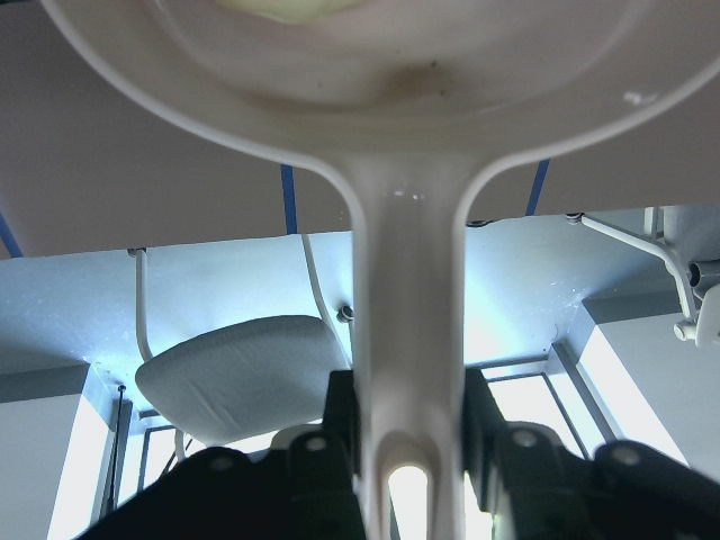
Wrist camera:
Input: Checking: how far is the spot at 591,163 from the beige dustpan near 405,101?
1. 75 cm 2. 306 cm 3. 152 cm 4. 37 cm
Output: 4.
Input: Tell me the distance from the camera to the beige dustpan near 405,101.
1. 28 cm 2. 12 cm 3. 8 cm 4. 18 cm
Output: 4.
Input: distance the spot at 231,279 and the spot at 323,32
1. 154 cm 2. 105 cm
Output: 1.
